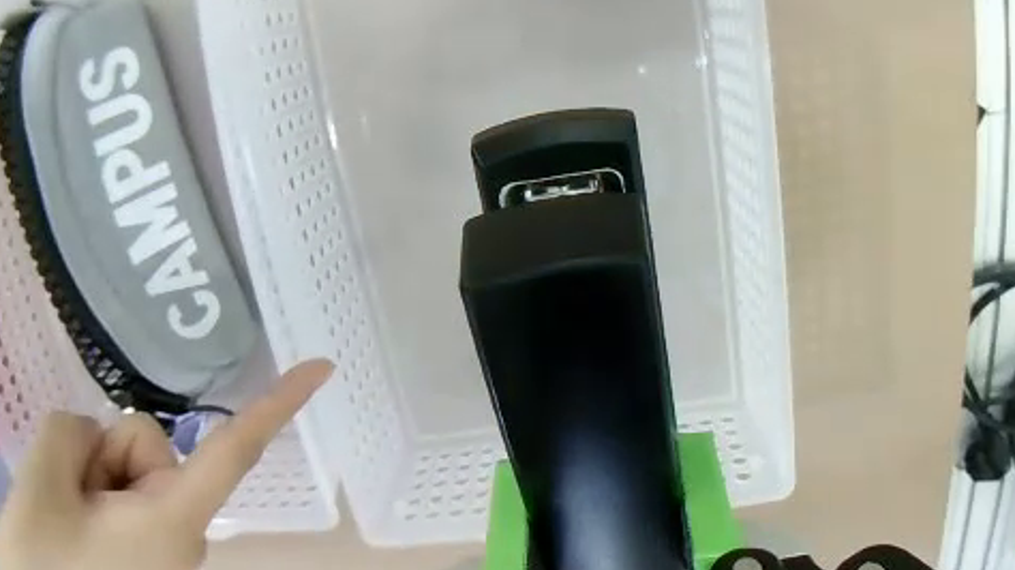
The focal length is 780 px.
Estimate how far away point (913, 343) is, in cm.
40.8
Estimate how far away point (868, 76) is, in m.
0.356
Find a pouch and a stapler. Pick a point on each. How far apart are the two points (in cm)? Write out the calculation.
Pouch: at (129, 208), depth ≈ 32.7 cm
Stapler: at (572, 414), depth ≈ 11.5 cm
Difference across the image ≈ 22.4 cm
Depth difference = 32.7 - 11.5 = 21.2 cm
Total distance = √(difference across the image² + depth difference²) = √(22.4² + 21.2²) = 30.8 cm
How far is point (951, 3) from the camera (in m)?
0.342
